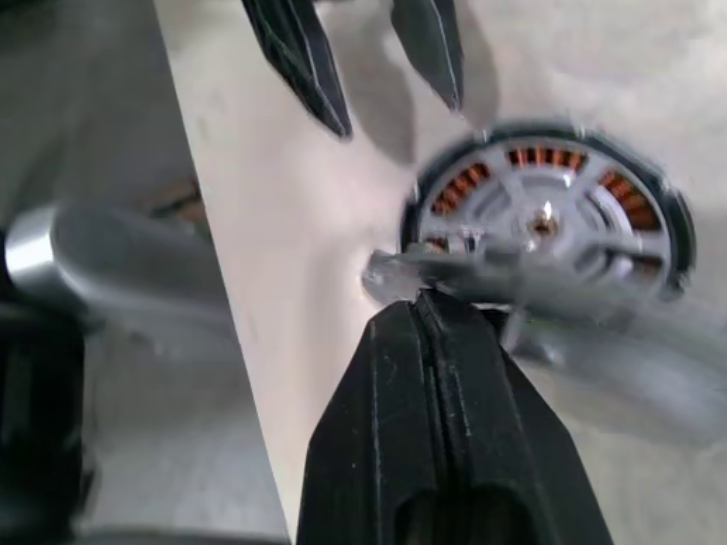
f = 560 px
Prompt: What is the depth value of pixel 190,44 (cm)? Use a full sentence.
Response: Seen from the camera, pixel 190,44 lies at a depth of 29.0 cm.

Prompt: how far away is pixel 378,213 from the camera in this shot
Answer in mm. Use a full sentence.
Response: The camera is separated from pixel 378,213 by 229 mm.

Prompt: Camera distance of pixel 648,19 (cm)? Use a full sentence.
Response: Measured from the camera, pixel 648,19 is 25.0 cm away.

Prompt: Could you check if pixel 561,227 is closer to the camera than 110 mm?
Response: No.

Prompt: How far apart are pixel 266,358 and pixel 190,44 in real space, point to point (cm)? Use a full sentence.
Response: The distance separating pixel 266,358 and pixel 190,44 is roughly 17.7 cm.

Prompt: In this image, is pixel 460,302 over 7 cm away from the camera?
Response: Yes.

